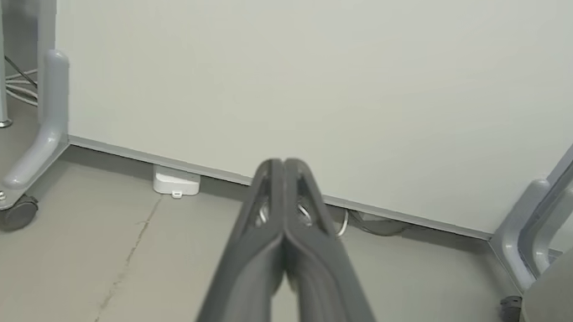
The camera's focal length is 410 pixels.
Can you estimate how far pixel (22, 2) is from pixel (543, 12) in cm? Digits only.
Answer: 164.6
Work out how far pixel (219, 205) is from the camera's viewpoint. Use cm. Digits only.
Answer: 86.1
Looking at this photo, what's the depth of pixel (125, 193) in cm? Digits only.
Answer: 82.0
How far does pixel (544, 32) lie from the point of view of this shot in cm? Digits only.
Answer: 66.0
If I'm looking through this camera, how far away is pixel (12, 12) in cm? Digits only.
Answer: 139.2
